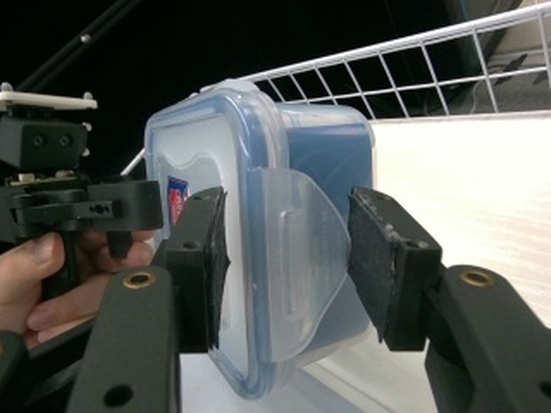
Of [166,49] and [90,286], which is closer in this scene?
[90,286]

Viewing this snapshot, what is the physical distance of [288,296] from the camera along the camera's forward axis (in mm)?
97

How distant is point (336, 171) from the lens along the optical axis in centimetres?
11.4

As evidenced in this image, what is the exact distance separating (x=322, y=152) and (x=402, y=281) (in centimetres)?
4.7

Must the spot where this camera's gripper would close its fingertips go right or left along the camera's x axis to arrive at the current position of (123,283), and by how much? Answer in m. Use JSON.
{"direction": "left", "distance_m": 0.033}

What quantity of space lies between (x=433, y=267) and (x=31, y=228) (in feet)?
0.598

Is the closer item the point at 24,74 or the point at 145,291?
the point at 145,291

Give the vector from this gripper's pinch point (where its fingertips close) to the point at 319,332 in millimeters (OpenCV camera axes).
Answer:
(9, 36, 13)

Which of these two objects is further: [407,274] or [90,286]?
[90,286]

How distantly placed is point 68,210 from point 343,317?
0.135 m

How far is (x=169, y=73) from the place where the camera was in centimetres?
122.6

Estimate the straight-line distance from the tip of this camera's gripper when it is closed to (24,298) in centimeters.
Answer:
17.7

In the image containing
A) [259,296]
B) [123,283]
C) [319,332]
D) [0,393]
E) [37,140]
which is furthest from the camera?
[37,140]

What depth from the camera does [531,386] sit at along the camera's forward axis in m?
0.048

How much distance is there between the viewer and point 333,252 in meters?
0.109

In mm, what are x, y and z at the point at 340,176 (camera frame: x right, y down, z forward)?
(20, -9, 115)

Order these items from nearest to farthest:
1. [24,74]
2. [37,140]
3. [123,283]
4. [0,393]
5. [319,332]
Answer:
[0,393] < [123,283] < [319,332] < [37,140] < [24,74]

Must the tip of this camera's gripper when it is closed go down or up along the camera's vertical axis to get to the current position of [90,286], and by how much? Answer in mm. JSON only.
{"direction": "down", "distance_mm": 41}

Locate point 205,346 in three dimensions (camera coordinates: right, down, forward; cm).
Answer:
(-1.4, 2.9, 7.6)

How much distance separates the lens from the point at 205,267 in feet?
0.236

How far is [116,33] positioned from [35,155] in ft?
3.451

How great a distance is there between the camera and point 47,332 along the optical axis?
21.4 cm

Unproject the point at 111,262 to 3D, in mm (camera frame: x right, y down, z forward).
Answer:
(-101, 34, 228)

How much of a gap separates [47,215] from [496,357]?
186 mm

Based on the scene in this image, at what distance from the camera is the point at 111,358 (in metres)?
0.048

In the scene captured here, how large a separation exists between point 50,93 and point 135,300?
1.173m

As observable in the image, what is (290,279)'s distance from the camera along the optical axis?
9.6 centimetres
